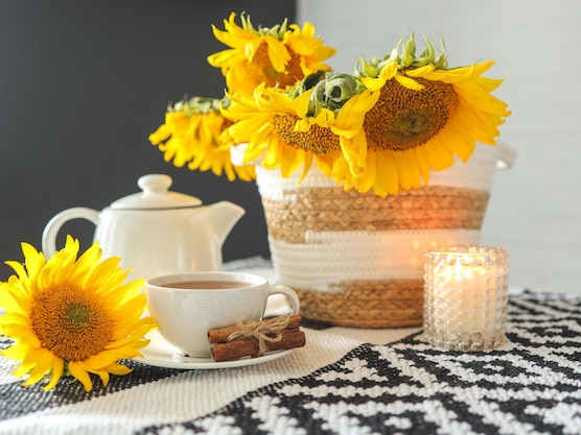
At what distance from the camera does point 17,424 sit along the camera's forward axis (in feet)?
1.64

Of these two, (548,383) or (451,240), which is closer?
(548,383)

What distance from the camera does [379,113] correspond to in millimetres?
702

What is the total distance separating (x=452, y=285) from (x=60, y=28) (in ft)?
3.82

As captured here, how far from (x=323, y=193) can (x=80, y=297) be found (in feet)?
1.08

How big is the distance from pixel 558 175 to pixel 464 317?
1.49m

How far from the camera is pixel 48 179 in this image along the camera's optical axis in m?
1.55

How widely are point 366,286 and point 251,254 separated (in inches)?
49.6

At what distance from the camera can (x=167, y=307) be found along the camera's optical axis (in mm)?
652

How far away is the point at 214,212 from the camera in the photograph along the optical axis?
34.8 inches

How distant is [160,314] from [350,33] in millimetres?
1952

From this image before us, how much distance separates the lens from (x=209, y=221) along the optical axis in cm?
88

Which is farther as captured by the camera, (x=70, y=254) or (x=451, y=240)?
(x=451, y=240)

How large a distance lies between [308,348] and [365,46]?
186 cm

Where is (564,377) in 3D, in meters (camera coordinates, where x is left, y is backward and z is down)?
(-0.25, -0.62, 0.15)

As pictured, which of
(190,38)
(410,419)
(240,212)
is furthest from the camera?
(190,38)

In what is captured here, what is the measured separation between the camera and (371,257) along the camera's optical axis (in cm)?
83

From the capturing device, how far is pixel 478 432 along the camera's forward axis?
485mm

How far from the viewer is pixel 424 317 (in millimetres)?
773

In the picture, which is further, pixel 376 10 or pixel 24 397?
pixel 376 10

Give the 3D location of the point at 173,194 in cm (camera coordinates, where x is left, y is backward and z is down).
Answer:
(15, -88, -3)

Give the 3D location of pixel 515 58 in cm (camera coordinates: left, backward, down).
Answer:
(-70, -210, -49)

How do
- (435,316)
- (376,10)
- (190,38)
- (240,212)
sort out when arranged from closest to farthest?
(435,316) < (240,212) < (190,38) < (376,10)
